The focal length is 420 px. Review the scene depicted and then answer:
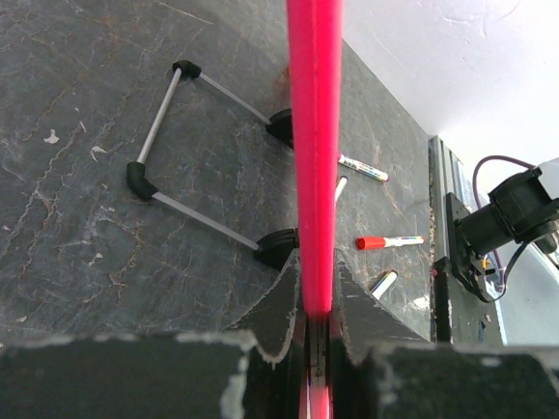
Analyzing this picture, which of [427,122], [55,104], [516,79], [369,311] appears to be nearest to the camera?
[369,311]

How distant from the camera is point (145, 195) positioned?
27.0 cm

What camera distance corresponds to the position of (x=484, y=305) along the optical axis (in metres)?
0.534

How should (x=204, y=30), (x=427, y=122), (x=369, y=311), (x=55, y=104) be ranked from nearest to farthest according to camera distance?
(x=369, y=311)
(x=55, y=104)
(x=204, y=30)
(x=427, y=122)

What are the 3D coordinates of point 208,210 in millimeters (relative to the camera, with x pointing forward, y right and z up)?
(303, -49, -1)

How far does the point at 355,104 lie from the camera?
0.613 metres

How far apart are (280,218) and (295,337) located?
277mm

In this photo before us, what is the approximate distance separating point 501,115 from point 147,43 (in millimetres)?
699

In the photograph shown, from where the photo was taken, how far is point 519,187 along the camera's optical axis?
0.516 metres

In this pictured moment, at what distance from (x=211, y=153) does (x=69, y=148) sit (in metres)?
0.106

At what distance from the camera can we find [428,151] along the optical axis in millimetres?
770

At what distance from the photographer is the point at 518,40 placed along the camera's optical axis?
0.696m

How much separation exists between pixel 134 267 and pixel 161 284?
1.8 centimetres

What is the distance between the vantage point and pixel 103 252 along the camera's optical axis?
0.236 meters

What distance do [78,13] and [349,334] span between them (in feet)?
1.098

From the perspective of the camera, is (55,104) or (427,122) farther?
(427,122)

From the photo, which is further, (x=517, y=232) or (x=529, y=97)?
(x=529, y=97)

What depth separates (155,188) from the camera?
0.911ft

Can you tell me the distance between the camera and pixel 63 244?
22.5cm

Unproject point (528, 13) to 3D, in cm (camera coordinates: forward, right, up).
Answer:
(66.6, 42.6, 33.8)

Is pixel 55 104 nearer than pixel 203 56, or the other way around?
pixel 55 104

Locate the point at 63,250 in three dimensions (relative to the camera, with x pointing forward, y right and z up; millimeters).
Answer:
(223, -108, -21)

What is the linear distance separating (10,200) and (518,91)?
82.0cm
